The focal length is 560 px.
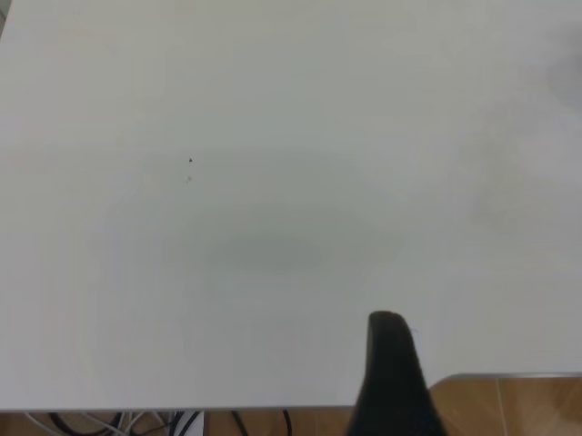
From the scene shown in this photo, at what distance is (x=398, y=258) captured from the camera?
0.512 meters

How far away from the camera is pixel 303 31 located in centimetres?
62.9

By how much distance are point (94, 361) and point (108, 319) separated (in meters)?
0.037

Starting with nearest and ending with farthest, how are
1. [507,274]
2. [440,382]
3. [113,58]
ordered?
[440,382]
[507,274]
[113,58]

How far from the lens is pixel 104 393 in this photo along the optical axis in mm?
455

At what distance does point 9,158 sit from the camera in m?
0.548

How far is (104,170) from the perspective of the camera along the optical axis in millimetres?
544

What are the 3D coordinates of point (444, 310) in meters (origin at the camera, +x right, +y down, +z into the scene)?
(0.129, 0.076, 0.492)

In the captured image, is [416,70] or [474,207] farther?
[416,70]

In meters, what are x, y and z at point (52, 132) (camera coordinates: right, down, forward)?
(-0.245, -0.093, 0.562)

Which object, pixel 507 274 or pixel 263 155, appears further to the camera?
pixel 263 155

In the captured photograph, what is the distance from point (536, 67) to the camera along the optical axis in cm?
61.4

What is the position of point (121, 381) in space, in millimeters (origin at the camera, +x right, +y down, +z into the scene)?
(-144, 129, 459)

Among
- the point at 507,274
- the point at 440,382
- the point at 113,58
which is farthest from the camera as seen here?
the point at 113,58

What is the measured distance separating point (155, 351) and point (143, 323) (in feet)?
0.087

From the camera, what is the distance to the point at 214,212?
0.528m

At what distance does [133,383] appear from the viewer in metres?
0.459

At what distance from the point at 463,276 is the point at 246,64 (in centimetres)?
31.8

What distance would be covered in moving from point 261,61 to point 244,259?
234 millimetres

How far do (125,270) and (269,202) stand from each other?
14.6cm

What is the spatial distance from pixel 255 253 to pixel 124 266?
118mm

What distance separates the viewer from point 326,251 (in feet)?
1.685
